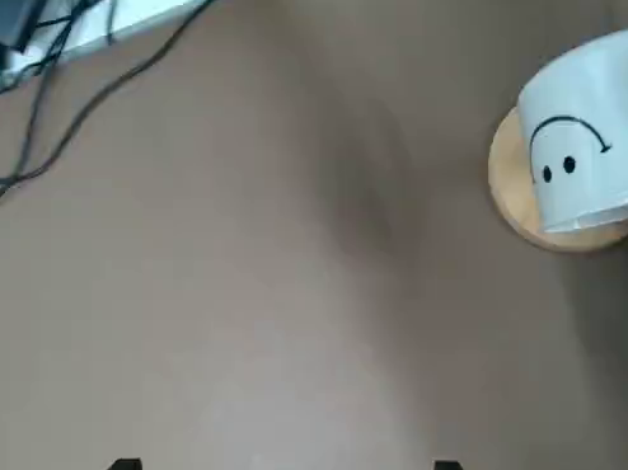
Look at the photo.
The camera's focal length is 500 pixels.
Q: Give a pixel on a white mug, and its distance along the optical axis in cm.
A: (617, 145), 24.7cm
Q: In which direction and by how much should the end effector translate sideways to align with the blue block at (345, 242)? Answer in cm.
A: blue block not visible
